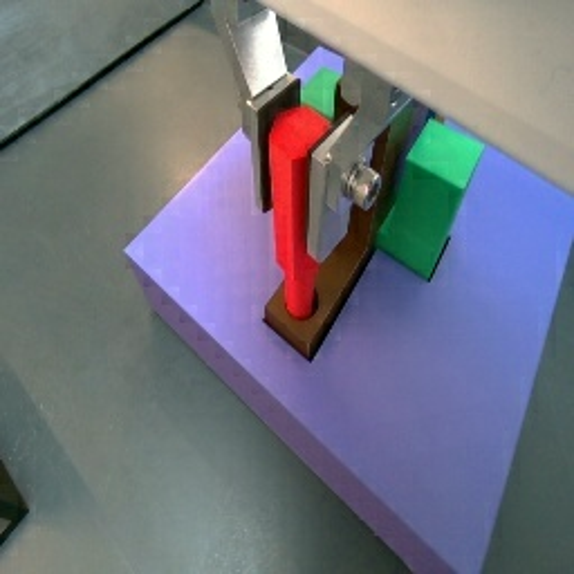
depth to the spot at [229, 238] - 227 millimetres
dist the spot at [330, 554] to the spot at [254, 232] - 151 millimetres
the spot at [254, 232] distance from lens - 229 millimetres
the spot at [16, 532] depth value - 205 millimetres
nearest to cam (the spot at [330, 554]|the spot at [433, 28]) - the spot at [433, 28]
